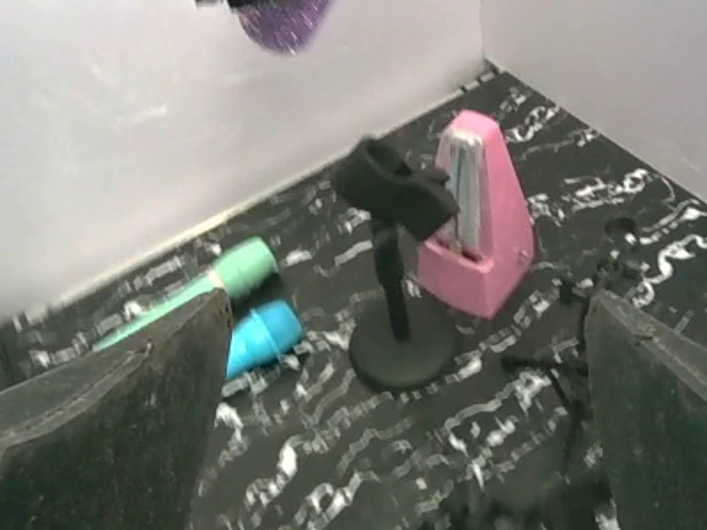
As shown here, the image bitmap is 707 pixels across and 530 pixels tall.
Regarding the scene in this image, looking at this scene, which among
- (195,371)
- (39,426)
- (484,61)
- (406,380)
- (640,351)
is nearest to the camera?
(39,426)

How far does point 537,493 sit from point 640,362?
51.7 centimetres

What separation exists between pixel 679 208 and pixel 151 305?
598 millimetres

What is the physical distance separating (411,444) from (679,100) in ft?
1.514

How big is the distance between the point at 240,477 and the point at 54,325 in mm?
298

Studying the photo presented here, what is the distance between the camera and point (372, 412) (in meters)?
0.659

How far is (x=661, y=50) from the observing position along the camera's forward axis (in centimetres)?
70.3

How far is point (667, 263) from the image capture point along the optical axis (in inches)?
27.94

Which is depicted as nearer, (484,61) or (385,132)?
(385,132)

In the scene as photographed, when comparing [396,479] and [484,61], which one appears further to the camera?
[484,61]

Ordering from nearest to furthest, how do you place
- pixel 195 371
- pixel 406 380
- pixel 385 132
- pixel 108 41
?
pixel 195 371 → pixel 406 380 → pixel 108 41 → pixel 385 132

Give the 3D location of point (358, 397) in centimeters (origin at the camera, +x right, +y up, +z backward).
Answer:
(0.6, -12.5, -67.1)

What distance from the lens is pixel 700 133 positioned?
0.714 m

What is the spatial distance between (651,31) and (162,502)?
740 mm

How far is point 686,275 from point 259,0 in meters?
0.590

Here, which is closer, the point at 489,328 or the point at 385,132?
the point at 489,328

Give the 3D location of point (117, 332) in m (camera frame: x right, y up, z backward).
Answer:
(-0.250, -0.071, -0.771)

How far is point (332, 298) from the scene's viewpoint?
0.751 m

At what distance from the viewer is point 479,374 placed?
664 mm

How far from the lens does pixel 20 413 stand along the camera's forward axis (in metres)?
0.087

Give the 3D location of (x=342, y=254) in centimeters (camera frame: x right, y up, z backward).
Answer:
(-1.1, 1.3, -79.0)

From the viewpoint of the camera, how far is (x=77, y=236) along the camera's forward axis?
82.9cm

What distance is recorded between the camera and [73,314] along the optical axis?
31.36 inches
